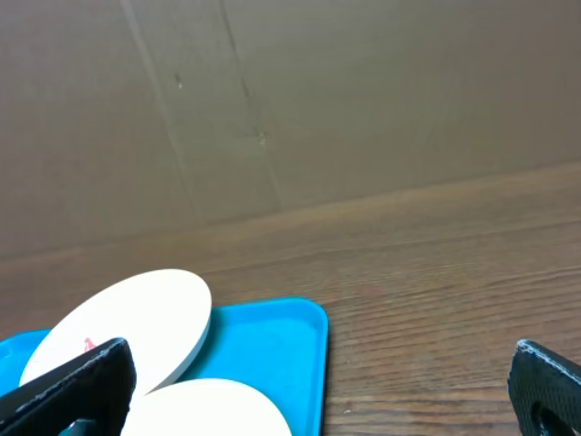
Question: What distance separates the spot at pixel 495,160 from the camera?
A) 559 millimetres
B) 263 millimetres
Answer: A) 559 millimetres

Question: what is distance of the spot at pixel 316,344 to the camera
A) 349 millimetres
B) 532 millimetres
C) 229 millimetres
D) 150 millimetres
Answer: A) 349 millimetres

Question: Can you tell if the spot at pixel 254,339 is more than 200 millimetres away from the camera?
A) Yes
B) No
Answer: A) Yes

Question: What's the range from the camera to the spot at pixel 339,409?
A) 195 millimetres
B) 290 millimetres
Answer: B) 290 millimetres

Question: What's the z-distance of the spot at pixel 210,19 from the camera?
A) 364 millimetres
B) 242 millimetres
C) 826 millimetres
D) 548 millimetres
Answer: D) 548 millimetres

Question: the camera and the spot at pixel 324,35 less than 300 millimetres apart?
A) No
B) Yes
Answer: A) No

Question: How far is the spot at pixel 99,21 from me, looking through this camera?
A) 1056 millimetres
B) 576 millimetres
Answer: B) 576 millimetres

